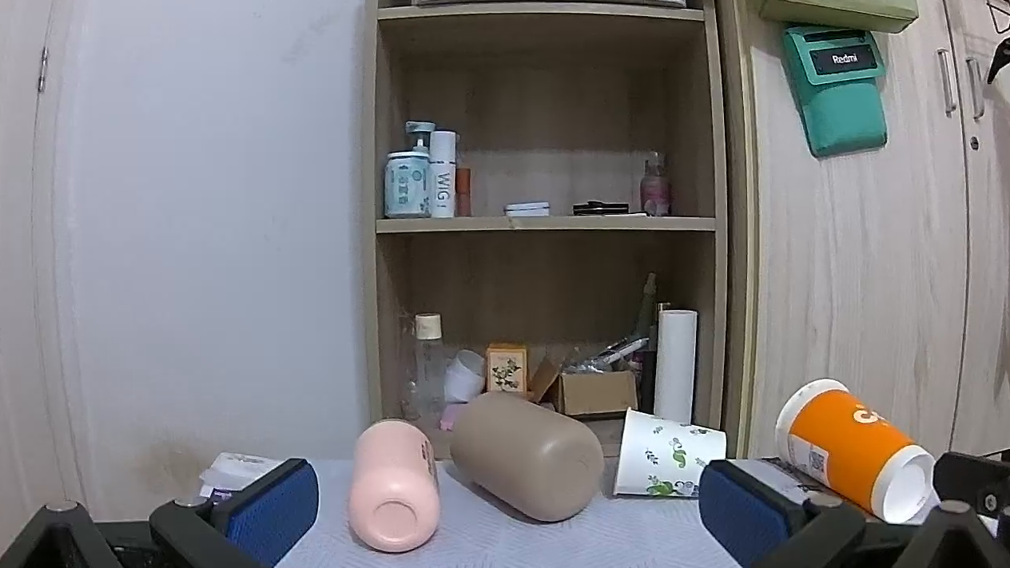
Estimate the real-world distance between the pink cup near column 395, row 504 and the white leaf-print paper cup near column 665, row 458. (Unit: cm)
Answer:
19.8
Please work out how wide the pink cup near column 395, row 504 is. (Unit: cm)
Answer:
5.3
